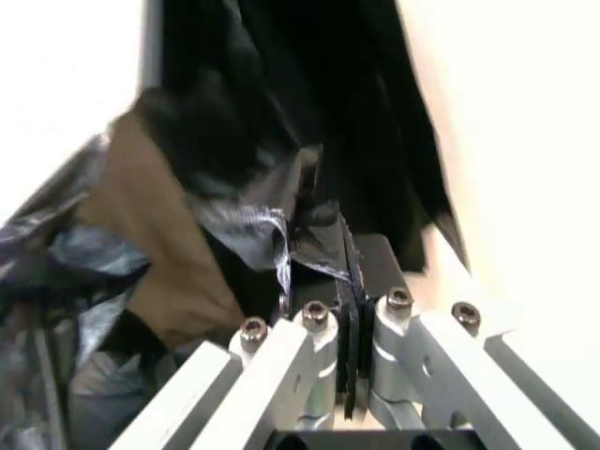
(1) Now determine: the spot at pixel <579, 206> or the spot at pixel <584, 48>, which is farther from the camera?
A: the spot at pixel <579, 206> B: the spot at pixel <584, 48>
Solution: A: the spot at pixel <579, 206>
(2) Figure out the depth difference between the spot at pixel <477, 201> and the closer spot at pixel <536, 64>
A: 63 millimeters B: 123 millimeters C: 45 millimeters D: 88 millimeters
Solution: A: 63 millimeters
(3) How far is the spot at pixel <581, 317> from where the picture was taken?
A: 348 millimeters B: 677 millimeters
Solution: A: 348 millimeters
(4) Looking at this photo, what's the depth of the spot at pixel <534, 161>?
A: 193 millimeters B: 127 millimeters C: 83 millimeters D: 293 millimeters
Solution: D: 293 millimeters
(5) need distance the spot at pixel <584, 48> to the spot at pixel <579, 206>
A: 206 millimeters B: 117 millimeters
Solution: B: 117 millimeters
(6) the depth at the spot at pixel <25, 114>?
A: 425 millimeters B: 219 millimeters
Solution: A: 425 millimeters
